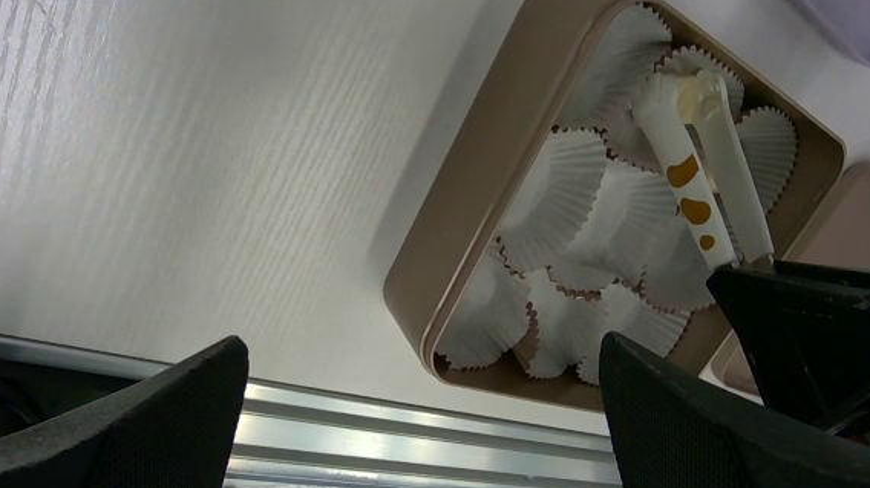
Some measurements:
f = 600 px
- the vacant paper cup at (549,207) left/right of gripper: right
